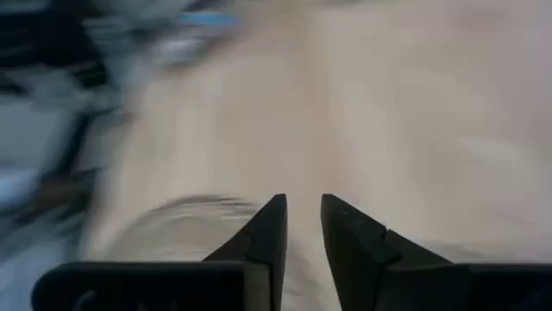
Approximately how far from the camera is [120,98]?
2.145 feet

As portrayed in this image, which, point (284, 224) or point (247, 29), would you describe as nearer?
point (284, 224)

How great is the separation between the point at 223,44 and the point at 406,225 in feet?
1.52

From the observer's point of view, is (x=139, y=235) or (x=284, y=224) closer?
(x=284, y=224)

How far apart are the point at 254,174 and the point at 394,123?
170mm

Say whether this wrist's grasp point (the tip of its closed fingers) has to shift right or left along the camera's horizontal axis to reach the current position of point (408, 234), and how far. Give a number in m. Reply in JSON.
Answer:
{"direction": "right", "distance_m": 0.102}

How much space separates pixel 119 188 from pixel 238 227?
0.894 ft

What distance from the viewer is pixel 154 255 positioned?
0.35m

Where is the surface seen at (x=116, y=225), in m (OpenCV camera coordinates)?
(-0.244, 0.104, 0.421)

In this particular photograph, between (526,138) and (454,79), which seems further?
(454,79)

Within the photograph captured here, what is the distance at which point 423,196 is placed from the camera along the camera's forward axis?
249 mm

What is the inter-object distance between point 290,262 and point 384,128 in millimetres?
169

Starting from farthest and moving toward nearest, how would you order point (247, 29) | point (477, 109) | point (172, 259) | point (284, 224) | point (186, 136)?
point (247, 29), point (186, 136), point (172, 259), point (477, 109), point (284, 224)

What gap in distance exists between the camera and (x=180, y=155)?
0.44 metres

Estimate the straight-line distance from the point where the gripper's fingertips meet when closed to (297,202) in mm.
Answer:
195

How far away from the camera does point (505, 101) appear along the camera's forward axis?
10.01 inches

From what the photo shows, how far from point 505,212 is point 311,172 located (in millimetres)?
172

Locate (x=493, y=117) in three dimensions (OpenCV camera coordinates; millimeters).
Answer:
(198, -37, 253)

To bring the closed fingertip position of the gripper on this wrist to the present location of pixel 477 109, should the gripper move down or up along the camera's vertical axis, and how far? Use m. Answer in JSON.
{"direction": "up", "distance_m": 0.064}

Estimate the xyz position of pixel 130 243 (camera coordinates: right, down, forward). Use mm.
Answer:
(-201, 117, 381)

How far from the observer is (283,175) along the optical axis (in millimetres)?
327

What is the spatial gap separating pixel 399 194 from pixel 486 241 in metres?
0.07

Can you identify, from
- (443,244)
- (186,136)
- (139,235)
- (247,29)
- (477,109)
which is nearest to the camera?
(443,244)

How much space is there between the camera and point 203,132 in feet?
1.43

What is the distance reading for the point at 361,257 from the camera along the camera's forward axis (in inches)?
2.69

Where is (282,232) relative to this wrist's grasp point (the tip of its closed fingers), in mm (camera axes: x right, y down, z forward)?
(-9, 2, -33)

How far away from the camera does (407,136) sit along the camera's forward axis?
0.28 meters
